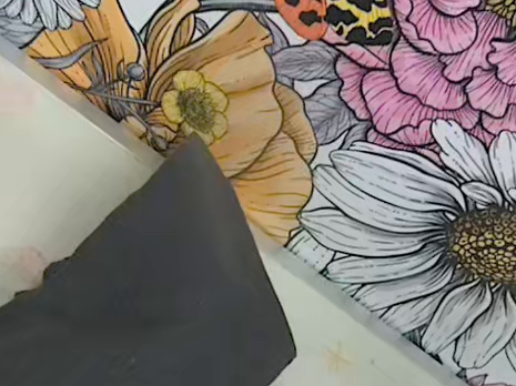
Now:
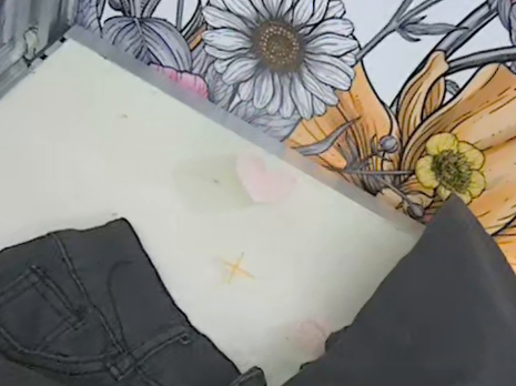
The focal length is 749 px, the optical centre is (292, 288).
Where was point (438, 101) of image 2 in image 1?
[187, 37]
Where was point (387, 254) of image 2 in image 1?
[121, 186]
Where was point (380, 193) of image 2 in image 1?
[124, 120]
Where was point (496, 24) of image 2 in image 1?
out of view
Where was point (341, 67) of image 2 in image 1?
out of view
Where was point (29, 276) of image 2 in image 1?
out of view
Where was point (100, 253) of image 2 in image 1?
out of view
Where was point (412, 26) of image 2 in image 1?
out of view
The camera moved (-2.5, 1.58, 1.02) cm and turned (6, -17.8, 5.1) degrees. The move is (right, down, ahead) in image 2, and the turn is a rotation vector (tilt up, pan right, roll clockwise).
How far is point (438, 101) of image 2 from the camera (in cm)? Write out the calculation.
Match in image 1: (187, 37)
Lens distortion: small, but non-square pixels can throw off triangulation
Estimated depth ≈ 58.1 cm
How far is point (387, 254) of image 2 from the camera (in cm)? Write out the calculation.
Match in image 1: (121, 186)
Lens distortion: small, but non-square pixels can throw off triangulation
Estimated depth ≈ 58.7 cm
